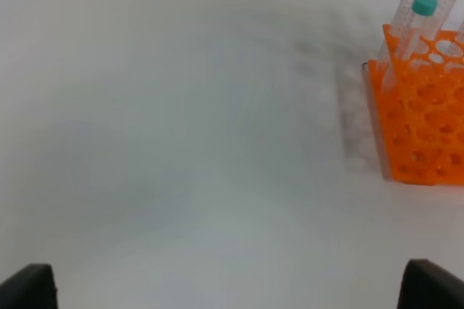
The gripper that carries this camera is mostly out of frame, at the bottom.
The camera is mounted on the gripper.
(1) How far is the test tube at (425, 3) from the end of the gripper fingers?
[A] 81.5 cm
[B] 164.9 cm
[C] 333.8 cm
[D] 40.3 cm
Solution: [D]
